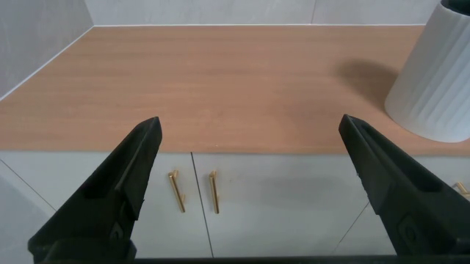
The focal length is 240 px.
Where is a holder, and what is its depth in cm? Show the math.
Position in the image: (433, 81)
Edge pixels: (427, 21), (427, 138)
Apparent span = 138 - 21 = 117 px
True span: about 19.8 cm
Depth = focal length * true span / apparent span = 240 * 19.8 / 117 = 40.6 cm
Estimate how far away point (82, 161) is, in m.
0.471
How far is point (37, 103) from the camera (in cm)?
52.1
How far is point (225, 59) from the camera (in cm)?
66.9
